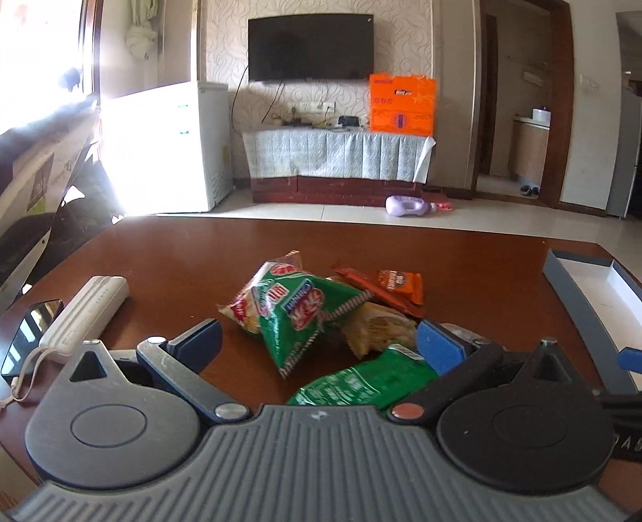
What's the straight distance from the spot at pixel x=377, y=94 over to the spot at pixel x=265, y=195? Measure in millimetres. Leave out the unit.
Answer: 1034
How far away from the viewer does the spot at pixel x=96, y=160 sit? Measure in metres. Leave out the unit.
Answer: 0.908
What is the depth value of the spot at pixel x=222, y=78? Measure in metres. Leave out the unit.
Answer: 2.082
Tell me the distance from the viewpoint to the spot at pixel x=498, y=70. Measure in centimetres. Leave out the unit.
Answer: 273.8
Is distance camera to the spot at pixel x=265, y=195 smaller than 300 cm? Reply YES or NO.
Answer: YES.
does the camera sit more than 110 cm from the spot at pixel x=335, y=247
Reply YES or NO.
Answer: NO.
